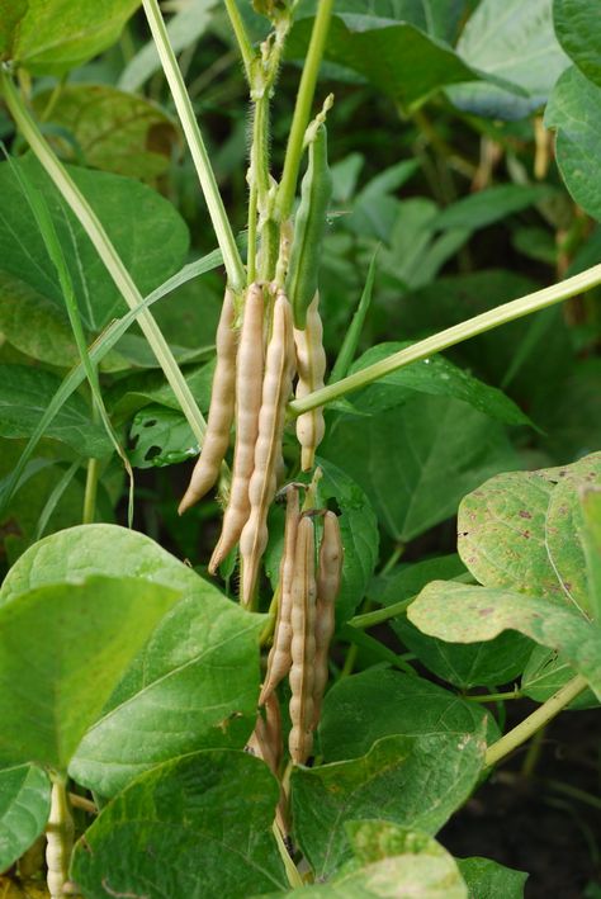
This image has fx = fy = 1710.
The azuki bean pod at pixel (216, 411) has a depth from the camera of 503 millimetres.
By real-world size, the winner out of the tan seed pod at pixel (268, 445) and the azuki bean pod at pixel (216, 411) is the tan seed pod.
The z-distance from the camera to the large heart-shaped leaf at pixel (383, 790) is 477 millimetres.
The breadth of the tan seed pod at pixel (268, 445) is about 7 millimetres.
